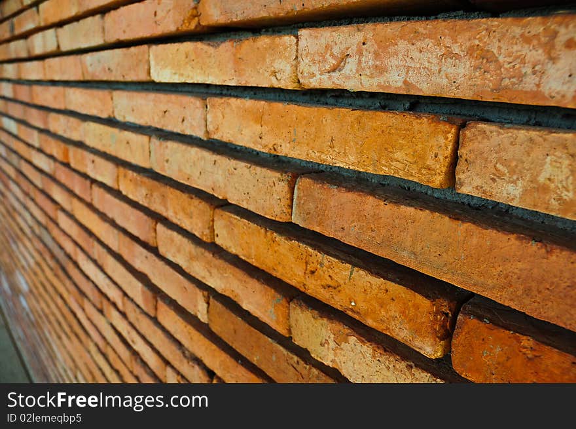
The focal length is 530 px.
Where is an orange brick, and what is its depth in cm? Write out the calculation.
Pixel: (347, 279)
Edge pixels: (214, 220), (451, 326)
Apparent size = √((451 − 214)² + (326 − 220)²) = 260 px
True size ≈ 16.0 cm
Distance from the camera = focal length × true size ÷ apparent size = 530 × 16.0 ÷ 260 = 32.6 cm
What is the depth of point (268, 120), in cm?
35.7
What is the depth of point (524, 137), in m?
0.249
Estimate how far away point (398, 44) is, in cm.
27.9
